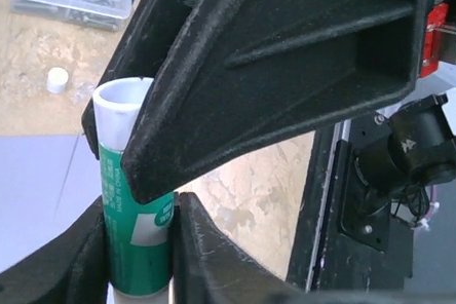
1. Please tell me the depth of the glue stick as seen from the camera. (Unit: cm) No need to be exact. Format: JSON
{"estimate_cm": 11}
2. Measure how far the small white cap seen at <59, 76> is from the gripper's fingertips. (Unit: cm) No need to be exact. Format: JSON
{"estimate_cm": 33}
